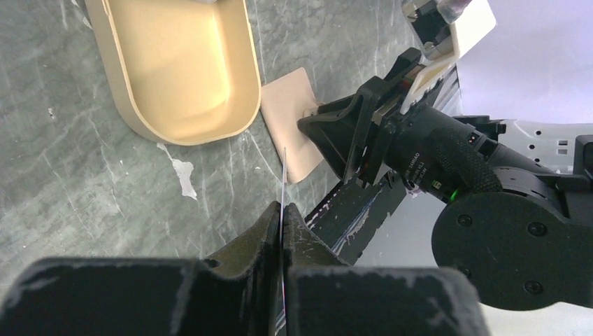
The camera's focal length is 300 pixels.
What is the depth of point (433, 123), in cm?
21.5
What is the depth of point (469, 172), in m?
0.183
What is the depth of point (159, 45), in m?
0.226
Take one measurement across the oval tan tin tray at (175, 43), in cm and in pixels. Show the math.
Physical size ≈ 10.6 cm
Opposite edges: (106, 72), (258, 72)
Size in pixels = 258 - 106 = 152 px
